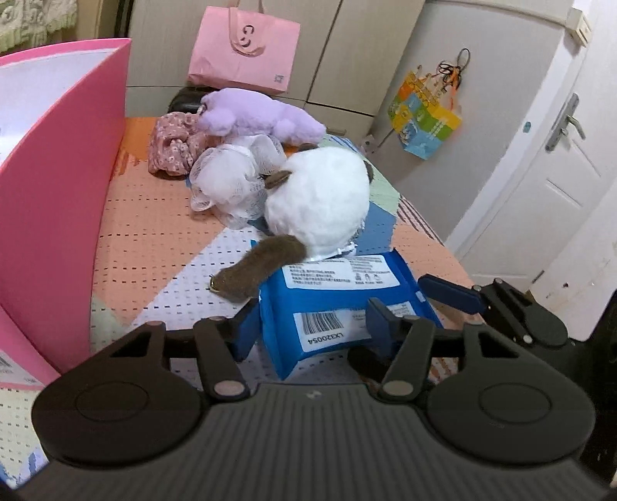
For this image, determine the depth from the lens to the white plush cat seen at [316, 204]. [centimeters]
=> 17.4 centimeters
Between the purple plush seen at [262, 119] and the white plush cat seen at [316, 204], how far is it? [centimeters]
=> 8.3 centimeters
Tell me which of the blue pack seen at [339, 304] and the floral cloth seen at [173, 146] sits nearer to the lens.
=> the blue pack
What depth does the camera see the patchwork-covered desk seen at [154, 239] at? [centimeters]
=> 17.6 centimeters
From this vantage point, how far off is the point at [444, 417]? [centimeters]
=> 4.5 centimeters
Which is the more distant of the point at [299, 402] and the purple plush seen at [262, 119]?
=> the purple plush seen at [262, 119]
